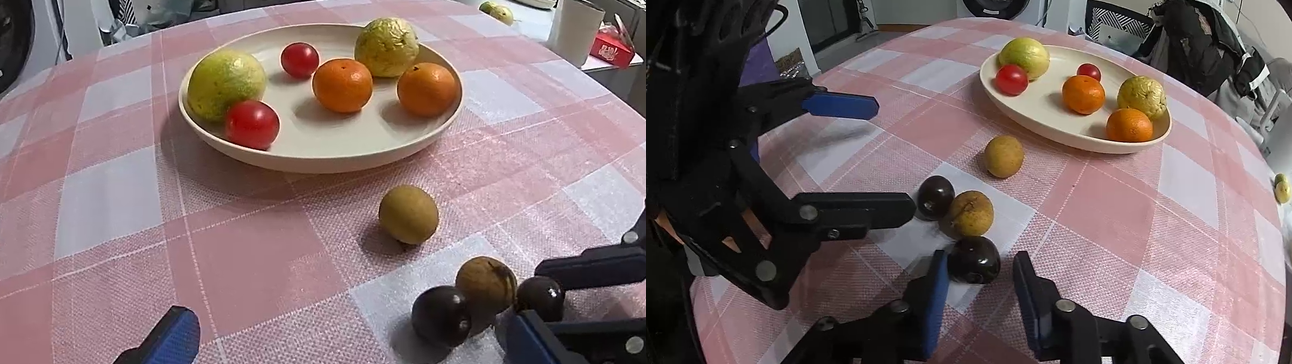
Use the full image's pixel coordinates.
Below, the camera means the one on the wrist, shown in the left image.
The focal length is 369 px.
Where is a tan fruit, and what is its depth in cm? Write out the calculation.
Pixel: (408, 215)
Edges: (382, 198), (436, 231)
Size in pixels = √((436 - 382)² + (231 - 198)²) = 63 px
Actual size ≈ 2.8 cm
Distance from the camera = focal length × actual size / size in pixels = 369 × 2.8 / 63 = 16.4 cm
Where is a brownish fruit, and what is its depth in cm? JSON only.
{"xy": [486, 285], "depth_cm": 13.8}
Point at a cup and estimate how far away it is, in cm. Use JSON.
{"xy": [574, 29], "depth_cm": 54.2}
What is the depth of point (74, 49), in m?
0.968
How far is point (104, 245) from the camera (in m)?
0.164
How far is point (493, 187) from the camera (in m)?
0.208
